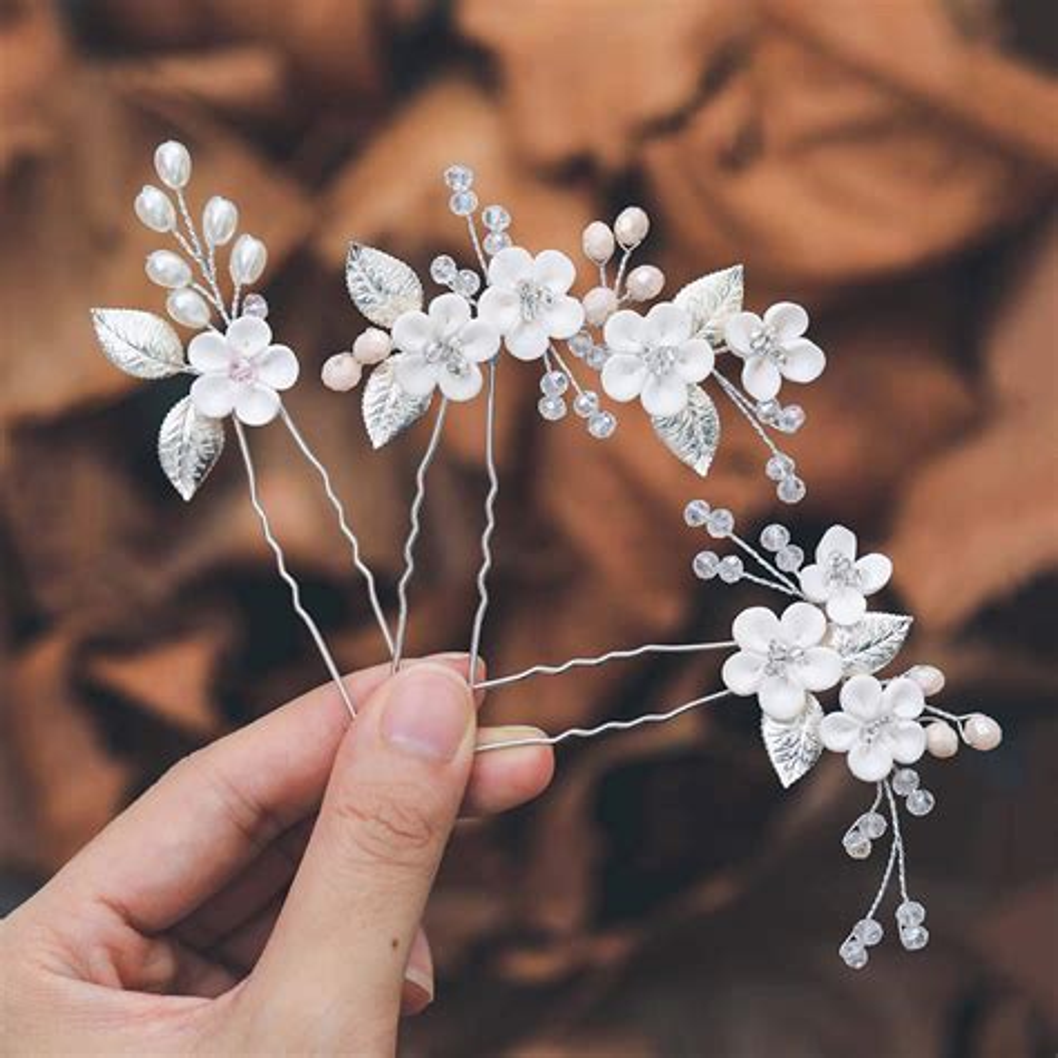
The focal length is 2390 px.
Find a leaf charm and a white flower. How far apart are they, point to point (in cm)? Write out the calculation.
Leaf charm: pixel (188, 447), depth ≈ 40.4 cm
White flower: pixel (782, 659), depth ≈ 40.3 cm
Difference in the image plane ≈ 10.7 cm
Depth difference = 40.4 − 40.3 = 0.1 cm
Total distance = √(difference in the image plane² + depth difference²) = √(10.7² + 0.1²) = 10.7 cm
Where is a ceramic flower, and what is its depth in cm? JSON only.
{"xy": [530, 300], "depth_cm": 40.1}
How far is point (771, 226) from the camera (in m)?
0.538
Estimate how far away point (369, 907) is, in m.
0.381
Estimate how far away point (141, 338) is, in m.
0.404
